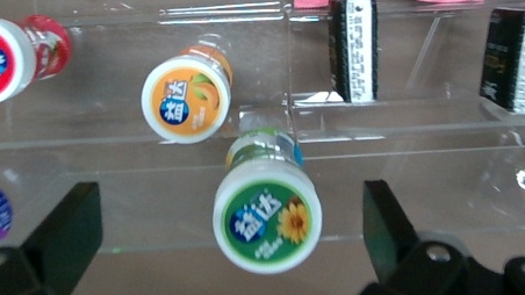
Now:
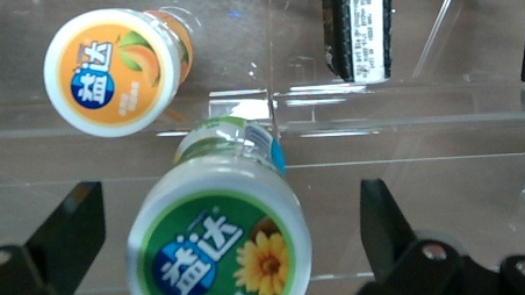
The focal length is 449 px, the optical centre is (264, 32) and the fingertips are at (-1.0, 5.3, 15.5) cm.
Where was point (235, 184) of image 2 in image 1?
[276, 177]
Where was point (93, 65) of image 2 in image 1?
[174, 96]
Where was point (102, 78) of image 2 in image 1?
[181, 104]
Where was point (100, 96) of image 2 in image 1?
[179, 117]
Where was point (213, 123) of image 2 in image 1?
[253, 133]
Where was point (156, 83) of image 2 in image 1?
[216, 107]
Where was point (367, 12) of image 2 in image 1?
[360, 53]
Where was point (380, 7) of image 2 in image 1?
[369, 50]
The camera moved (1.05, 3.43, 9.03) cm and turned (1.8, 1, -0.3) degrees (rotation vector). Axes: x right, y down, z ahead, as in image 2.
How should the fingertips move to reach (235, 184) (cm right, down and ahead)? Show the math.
In image 1: (276, 177)
Lens distortion: small
Without the rotation = (276, 177) rotated by (-1.8, -1, 0.3) degrees = (267, 193)
Shift in x = 267 - 235 = 32 px
Pixels from centre = 267 - 264 = 3 px
Depth = (focal length × move right - pixels from centre × move ahead) / shift = (449 × 1.05 - 3 × 9.03) / 32 = (471.45 - 27.09) / 32 = 444.36 / 32 = 13.9 cm
Right of the camera = (x - centre x) × depth / focal length = (235 - 264) × 13.9 / 449 = -0.9 cm
Down from the camera = (y - centre y) × depth / focal length = (184 - 32) × 13.9 / 449 = 4.7 cm
From the fingertips = (right, down, depth) - fingertips = (-0.9, 4.7, 13.9) - (-1.0, 5.3, 15.5) = (0.1, -0.6, -1.6) cm
Is that point where the fingertips would close? yes
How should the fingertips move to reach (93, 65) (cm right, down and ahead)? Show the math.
In image 1: (174, 96)
Lens distortion: small
Without the rotation = (174, 96) rotated by (-1.8, -1, 0.3) degrees = (165, 110)
Shift in x = 165 - 93 = 72 px
Pixels from centre = 165 - 264 = -99 px
Depth = (focal length × move right - pixels from centre × move ahead) / shift = (449 × 1.05 - (-99) × 9.03) / 72 = (471.45 - (-893.97)) / 72 = 1365.42 / 72 = 19.0 cm
Right of the camera = (x - centre x) × depth / focal length = (93 - 264) × 19.0 / 449 = -7.2 cm
Down from the camera = (y - centre y) × depth / focal length = (65 - 32) × 19.0 / 449 = 1.4 cm
From the fingertips = (right, down, depth) - fingertips = (-7.2, 1.4, 19.0) - (-1.0, 5.3, 15.5) = (-6.2, -3.9, 3.5) cm
Is that point where the fingertips would close? no
